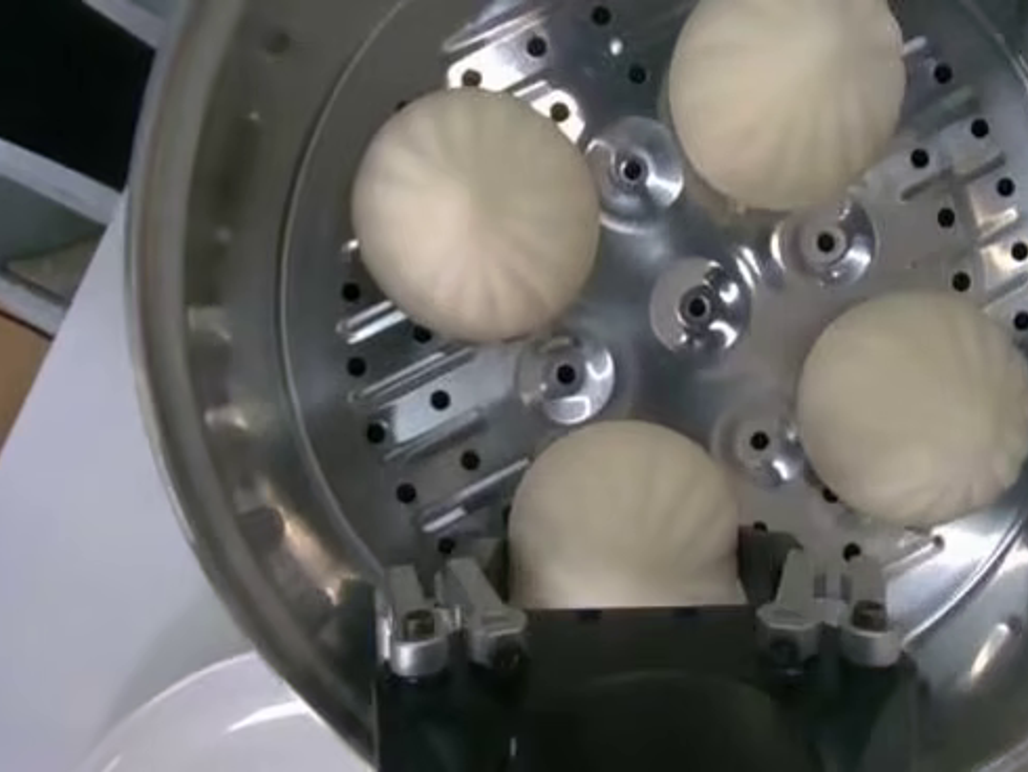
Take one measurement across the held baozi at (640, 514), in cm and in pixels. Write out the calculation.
Real size ≈ 7.8 cm
Edges: (510, 517), (736, 512)
Apparent size = √((736 - 510)² + (517 - 512)²) = 226 px
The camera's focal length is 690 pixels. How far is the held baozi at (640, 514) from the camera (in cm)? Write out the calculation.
Depth = focal length × real size / apparent size = 690 × 7.8 / 226 = 23.8 cm
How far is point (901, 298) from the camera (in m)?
0.22
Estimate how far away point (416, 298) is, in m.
0.20
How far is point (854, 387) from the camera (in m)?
0.21
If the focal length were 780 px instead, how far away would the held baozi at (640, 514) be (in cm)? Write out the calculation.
Depth = focal length × real size / apparent size = 780 × 7.8 / 226 = 26.9 cm
